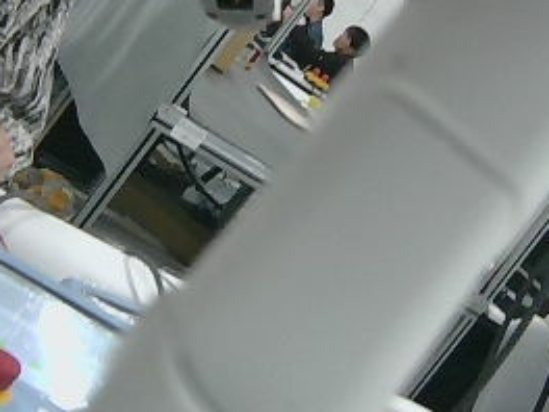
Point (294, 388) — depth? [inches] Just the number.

3.2

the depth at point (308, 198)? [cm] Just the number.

8.1

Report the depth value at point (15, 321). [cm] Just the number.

75.9

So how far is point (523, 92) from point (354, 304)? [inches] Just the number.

0.9

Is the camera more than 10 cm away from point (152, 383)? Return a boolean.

False

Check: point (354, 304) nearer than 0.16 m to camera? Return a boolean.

True

